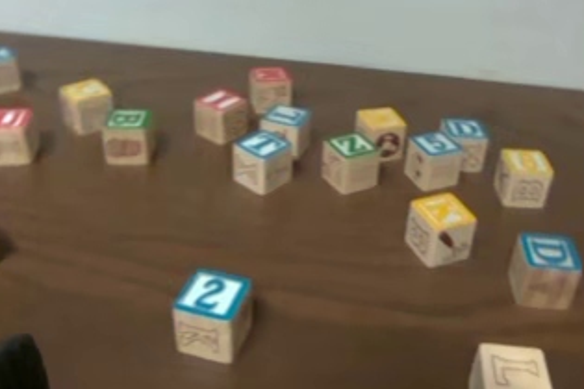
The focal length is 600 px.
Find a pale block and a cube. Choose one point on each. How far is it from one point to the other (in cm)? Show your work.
Pale block: pixel (260, 150), depth: about 40.5 cm
Cube: pixel (442, 221), depth: about 35.4 cm
Offset in the image plane: about 12.1 cm
Depth offset = 40.5 - 35.4 = 5.1 cm
Straight-line distance = sqrt(offset in the image plane^2 + depth offset^2) = sqrt(12.1^2 + 5.1^2) = 13.1 cm
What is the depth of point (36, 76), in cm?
54.4
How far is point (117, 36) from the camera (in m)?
0.616
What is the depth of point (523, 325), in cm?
33.2
